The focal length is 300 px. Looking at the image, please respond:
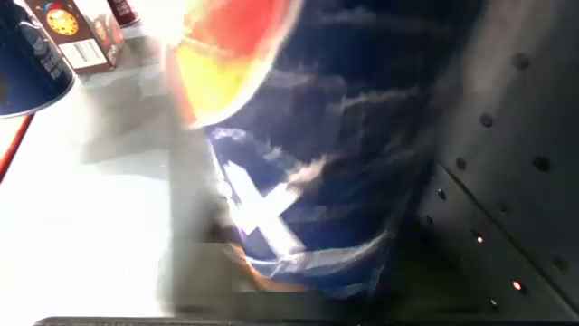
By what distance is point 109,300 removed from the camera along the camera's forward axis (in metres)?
0.18

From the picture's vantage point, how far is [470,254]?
147 millimetres

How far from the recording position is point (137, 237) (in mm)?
203

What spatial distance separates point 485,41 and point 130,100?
31.4 cm

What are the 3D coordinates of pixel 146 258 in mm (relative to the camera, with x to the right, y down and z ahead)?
(-93, 63, 193)

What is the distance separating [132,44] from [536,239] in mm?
459

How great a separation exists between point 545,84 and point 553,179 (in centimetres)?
3.2

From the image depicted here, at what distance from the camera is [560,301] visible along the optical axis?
108 mm

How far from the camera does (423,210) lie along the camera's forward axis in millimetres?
178

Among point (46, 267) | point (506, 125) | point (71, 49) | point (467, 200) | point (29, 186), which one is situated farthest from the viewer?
point (71, 49)

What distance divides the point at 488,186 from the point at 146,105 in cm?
30.0

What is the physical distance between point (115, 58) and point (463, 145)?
391 mm

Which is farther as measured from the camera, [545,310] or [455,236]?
[455,236]

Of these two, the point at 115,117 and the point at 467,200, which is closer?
the point at 467,200

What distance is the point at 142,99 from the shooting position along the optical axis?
12.22 inches

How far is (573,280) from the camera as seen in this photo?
0.335 feet

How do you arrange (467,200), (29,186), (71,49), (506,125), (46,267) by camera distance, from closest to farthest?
(506,125)
(467,200)
(46,267)
(29,186)
(71,49)

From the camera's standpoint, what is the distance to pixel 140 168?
244 millimetres

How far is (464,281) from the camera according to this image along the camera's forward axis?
15.4 cm

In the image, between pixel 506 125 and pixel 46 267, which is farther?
pixel 46 267

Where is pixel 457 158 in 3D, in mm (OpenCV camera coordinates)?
(82, -2, 142)

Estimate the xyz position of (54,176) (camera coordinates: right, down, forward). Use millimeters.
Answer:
(-197, 12, 246)
